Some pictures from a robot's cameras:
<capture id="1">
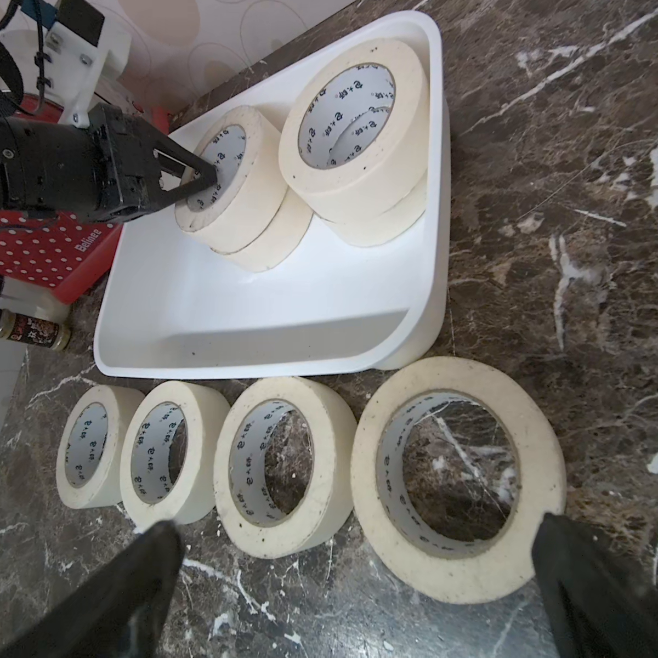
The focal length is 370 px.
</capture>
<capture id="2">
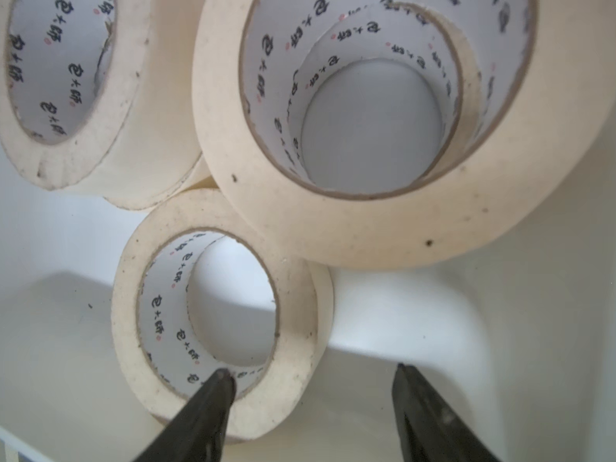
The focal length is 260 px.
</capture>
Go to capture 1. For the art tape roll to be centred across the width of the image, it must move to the left.
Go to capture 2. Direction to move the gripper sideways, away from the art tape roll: left.
